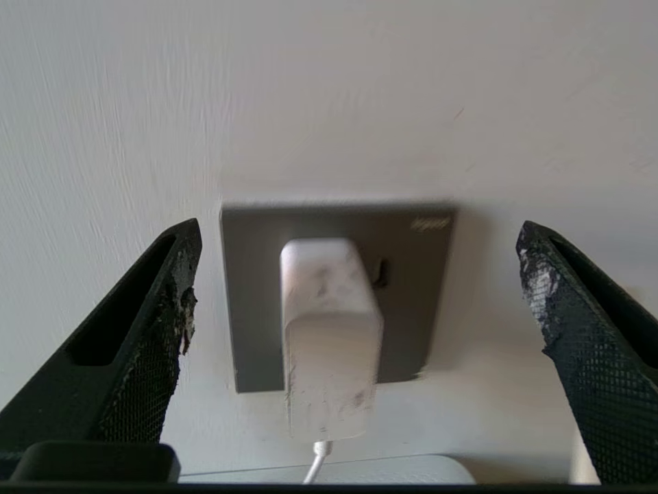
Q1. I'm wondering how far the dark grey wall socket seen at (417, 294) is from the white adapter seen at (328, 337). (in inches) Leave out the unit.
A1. 2.5

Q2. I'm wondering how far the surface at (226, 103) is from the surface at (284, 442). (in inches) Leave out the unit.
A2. 6.7

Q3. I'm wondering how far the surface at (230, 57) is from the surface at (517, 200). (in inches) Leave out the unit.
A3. 4.8

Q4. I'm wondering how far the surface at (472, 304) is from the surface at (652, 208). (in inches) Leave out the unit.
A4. 3.4

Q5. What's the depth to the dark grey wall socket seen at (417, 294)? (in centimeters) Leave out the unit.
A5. 18.9

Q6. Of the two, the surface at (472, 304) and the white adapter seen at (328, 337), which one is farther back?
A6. surface at (472, 304)

